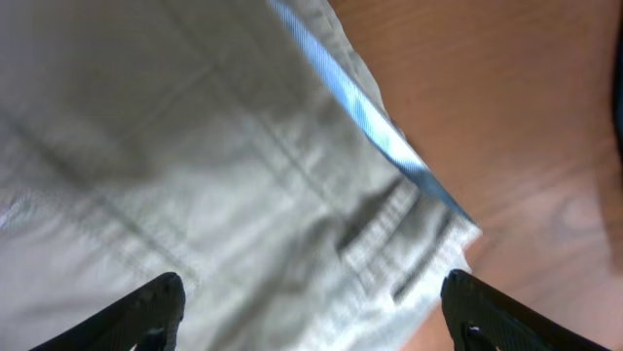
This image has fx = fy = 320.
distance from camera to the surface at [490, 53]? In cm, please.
20.4 centimeters

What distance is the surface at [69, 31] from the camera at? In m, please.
0.133 meters

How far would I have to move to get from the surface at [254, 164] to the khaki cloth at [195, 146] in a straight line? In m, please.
0.031 meters

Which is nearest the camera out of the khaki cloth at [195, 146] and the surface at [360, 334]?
the khaki cloth at [195, 146]

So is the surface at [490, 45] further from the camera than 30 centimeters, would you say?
nope

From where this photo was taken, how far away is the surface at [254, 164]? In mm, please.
168 millimeters

